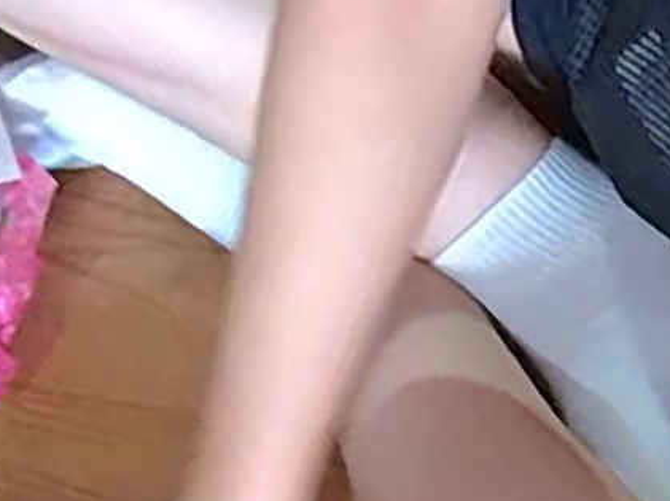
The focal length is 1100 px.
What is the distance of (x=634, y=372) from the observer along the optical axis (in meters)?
0.411

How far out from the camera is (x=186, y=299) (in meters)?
0.501

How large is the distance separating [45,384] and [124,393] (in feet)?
0.111

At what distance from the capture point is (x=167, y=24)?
416mm

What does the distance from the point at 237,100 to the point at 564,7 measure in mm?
131

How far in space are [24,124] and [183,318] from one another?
0.107m

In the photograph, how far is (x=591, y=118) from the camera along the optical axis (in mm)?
426

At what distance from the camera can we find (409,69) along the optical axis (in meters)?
0.330

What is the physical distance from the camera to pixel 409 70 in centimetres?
33.0

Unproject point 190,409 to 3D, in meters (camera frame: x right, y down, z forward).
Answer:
(-0.062, 0.069, 0.473)

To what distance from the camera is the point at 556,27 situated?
0.431 m

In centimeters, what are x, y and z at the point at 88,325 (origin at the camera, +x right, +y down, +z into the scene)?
(-10.9, 3.4, 49.0)

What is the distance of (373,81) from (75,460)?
0.223m

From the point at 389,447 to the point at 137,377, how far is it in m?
0.135

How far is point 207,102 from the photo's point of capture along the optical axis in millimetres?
441

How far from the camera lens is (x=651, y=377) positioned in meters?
0.408

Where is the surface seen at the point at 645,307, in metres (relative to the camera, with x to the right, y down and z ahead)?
(0.119, 0.022, 0.418)
